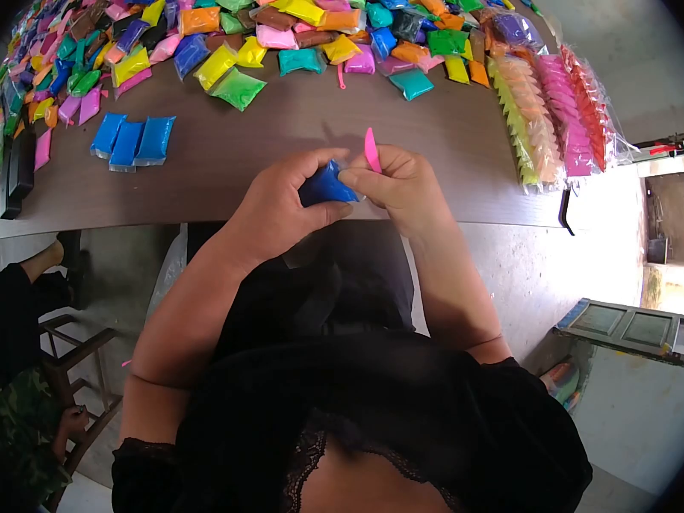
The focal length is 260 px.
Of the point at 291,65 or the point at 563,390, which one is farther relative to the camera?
the point at 563,390

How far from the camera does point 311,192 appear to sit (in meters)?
0.250

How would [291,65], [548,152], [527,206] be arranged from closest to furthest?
[291,65] → [548,152] → [527,206]

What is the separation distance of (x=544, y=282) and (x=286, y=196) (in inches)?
69.26

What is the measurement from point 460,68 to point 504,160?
192 mm

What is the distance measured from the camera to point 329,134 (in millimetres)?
326

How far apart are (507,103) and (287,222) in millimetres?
486

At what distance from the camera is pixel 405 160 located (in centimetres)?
23.4

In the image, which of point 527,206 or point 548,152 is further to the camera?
point 527,206

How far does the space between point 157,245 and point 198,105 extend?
0.776 m

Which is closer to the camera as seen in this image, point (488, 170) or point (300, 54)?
point (300, 54)

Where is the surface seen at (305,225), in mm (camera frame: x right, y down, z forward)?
(-33, -28, 238)

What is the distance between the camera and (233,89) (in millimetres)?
278

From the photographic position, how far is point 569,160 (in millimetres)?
337

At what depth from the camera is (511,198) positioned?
1.331 ft

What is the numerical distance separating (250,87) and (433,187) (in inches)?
10.54

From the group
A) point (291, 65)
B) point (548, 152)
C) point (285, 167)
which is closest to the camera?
point (285, 167)

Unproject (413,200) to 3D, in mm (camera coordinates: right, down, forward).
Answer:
(66, -52, 234)

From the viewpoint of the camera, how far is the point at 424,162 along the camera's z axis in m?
0.237

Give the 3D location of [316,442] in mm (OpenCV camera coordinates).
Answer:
(-17, 126, 145)

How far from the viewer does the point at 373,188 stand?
0.765ft

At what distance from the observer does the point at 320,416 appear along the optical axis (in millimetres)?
164

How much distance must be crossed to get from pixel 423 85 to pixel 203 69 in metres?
0.337
